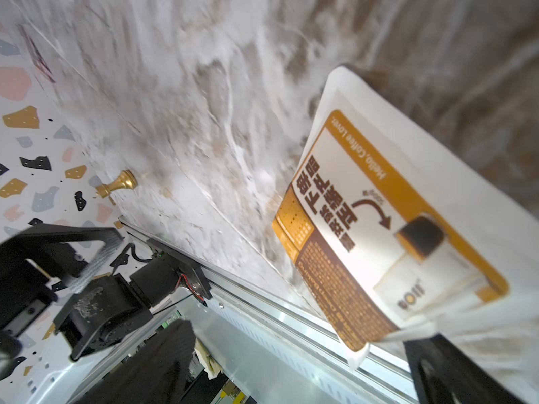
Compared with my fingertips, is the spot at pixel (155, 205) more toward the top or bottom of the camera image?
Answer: top
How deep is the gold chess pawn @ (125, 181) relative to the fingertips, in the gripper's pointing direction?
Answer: 24.2 cm
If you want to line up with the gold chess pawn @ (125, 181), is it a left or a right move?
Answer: left
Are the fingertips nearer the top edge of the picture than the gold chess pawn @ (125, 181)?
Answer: no
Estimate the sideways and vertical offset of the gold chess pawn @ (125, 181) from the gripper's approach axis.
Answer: 25.7 cm left; 3.6 cm down
